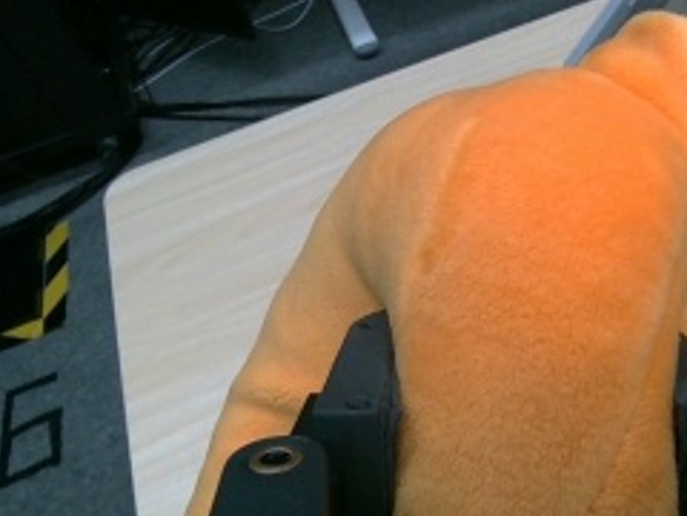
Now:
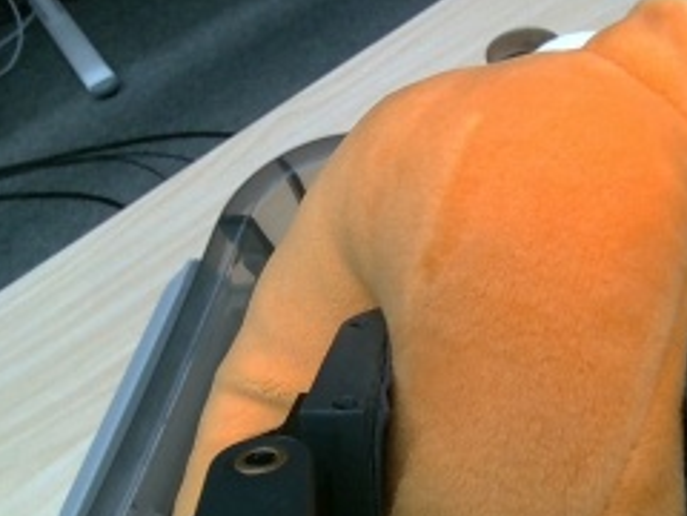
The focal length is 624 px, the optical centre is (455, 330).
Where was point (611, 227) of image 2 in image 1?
moved
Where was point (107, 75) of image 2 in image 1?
[371, 40]
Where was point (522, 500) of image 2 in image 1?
moved
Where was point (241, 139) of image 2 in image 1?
[580, 8]
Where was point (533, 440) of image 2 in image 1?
moved
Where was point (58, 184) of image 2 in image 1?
hidden
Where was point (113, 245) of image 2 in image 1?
[475, 57]
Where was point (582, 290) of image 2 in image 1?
moved
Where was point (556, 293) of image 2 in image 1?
moved
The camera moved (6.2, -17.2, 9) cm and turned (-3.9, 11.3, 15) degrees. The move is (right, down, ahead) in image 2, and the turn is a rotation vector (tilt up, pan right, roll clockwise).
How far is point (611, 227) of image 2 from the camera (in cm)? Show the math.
Match in image 1: it moved, so can't triangulate
Depth by eye ≈ 8.1 cm
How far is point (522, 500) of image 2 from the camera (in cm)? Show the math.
Match in image 1: it moved, so can't triangulate
Depth by eye ≈ 7.4 cm
